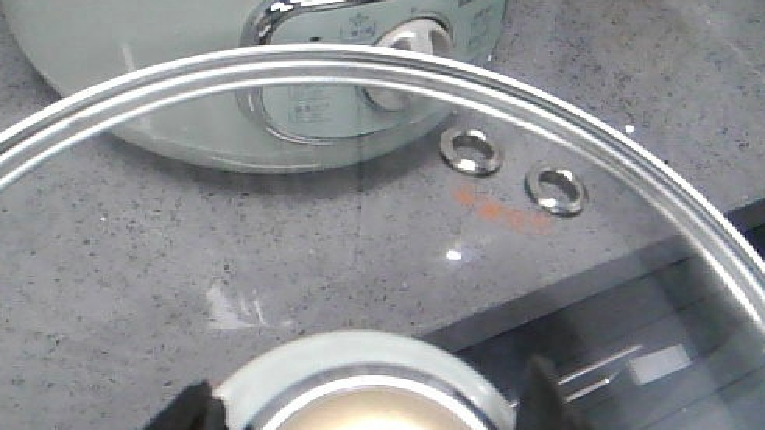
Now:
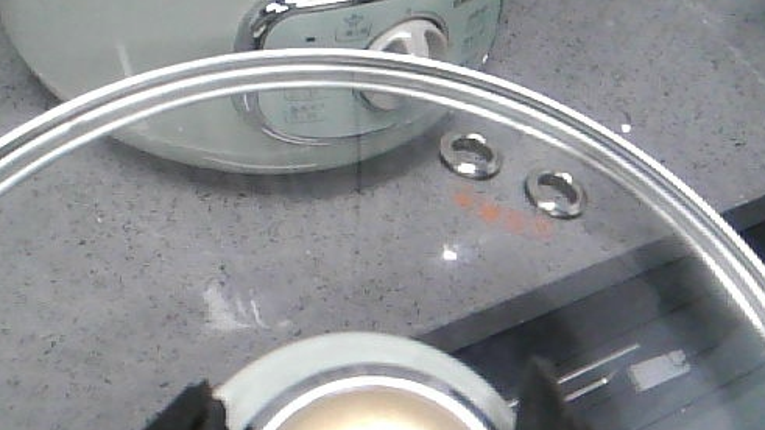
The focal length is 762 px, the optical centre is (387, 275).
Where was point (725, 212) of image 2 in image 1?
[729, 213]
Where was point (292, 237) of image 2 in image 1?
[295, 236]
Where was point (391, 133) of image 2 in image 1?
[395, 132]
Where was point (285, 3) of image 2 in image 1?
[290, 3]
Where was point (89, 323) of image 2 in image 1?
[93, 321]
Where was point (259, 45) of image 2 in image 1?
[263, 43]
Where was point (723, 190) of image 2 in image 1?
[727, 191]
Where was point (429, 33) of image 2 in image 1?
[434, 33]
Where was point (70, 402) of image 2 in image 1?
[74, 401]
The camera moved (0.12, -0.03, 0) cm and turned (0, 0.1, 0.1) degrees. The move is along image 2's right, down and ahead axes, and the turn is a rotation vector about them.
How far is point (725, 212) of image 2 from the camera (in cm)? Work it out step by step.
In image 1: (729, 213)
Lens distortion: small
Without the rotation = (729, 213) rotated by (0, -0.1, -0.1) degrees = (727, 212)
Parallax in x = 727 - 725 = 2 px, too small to triangulate
Depth by eye ~ 40.2 cm
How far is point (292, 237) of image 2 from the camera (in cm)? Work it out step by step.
In image 1: (295, 236)
Lens distortion: small
Without the rotation = (295, 236) rotated by (0, -0.1, -0.1) degrees = (294, 236)
Parallax in x = 294 - 292 = 2 px, too small to triangulate
Depth by eye ~ 35.3 cm
